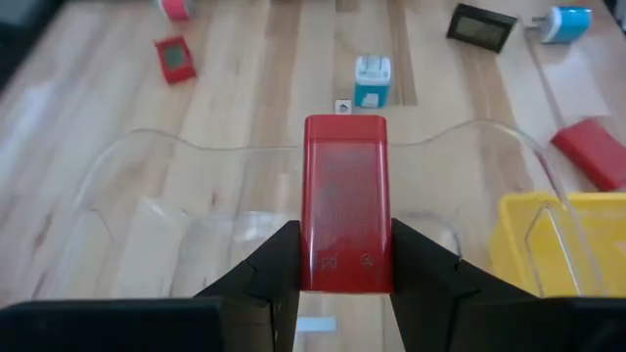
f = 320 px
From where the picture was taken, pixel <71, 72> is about 40.1 cm away.
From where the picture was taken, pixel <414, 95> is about 33.8 cm away.
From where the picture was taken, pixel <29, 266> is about 27.2 cm away.
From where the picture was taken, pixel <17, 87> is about 39.4 cm away.
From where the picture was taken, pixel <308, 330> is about 23.1 cm away.
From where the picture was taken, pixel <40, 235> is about 28.7 cm away.
